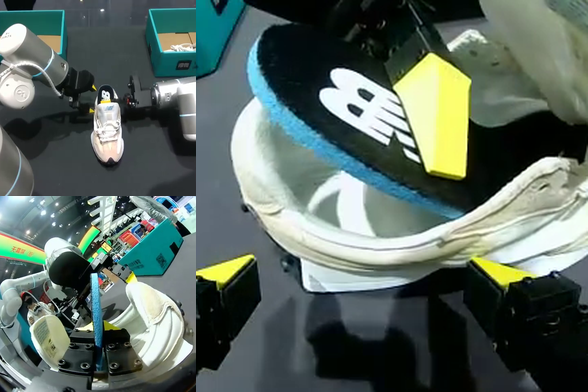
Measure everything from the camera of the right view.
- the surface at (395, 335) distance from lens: 167 mm.
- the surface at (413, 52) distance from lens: 97 mm.
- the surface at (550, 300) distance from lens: 68 mm.
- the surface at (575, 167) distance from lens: 91 mm.
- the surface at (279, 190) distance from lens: 102 mm.
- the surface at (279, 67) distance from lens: 67 mm.
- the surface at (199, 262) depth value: 191 mm.
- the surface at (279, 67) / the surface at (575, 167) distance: 104 mm.
